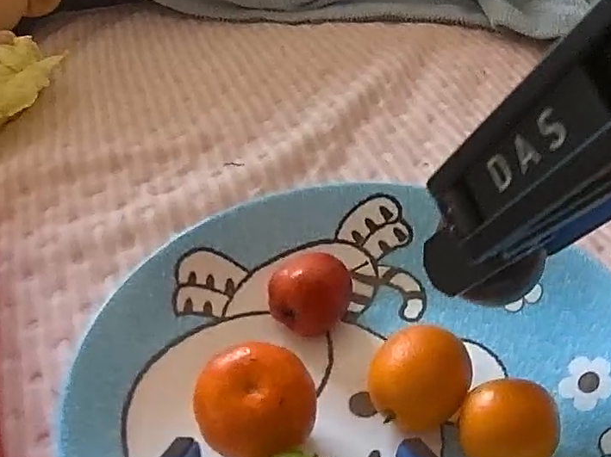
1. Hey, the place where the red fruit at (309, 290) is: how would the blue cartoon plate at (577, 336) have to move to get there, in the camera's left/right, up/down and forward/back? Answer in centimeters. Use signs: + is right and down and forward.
-10.0, -1.7, 0.8
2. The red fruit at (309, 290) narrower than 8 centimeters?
yes
